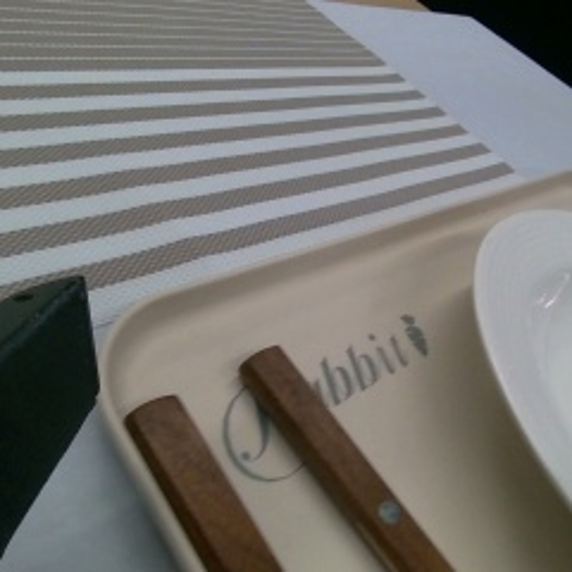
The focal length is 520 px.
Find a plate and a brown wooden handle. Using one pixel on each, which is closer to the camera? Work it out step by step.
Plate: at (561, 256), depth ~ 24.3 cm
Brown wooden handle: at (361, 494), depth ~ 14.5 cm
Depths: 14.5 < 24.3
Answer: brown wooden handle
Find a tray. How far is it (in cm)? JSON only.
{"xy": [361, 303], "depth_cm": 21.3}
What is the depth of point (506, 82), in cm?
50.1
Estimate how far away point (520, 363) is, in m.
0.17
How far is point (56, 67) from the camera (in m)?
0.26
